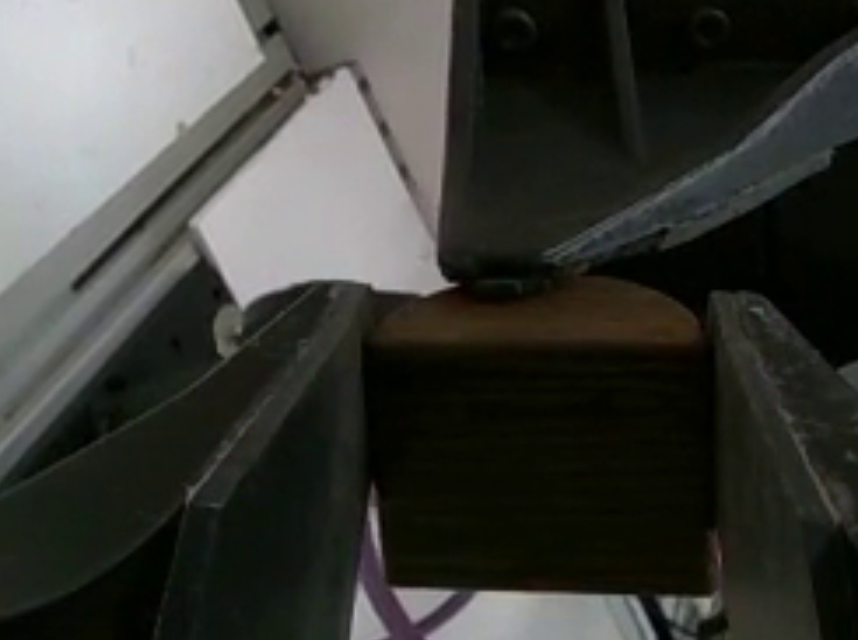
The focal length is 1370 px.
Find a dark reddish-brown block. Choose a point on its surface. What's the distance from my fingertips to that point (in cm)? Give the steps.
Where the fingertips would meet: pixel (537, 312), depth: about 14.9 cm
Dark reddish-brown block: pixel (541, 445), depth: about 13.7 cm
Forward = object depth - fingertip depth = 13.7 - 14.9 = -1.2 cm
Right of the fingertips: about 0.1 cm
Down from the fingertips: about 1.2 cm
Distance = sqrt(forward^2 + right^2 + down^2) = sqrt((-1.2)^2 + 0.1^2 + 1.2^2) = 1.7 cm
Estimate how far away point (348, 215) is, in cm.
77.2
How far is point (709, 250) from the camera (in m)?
0.23
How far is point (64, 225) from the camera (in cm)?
57.4
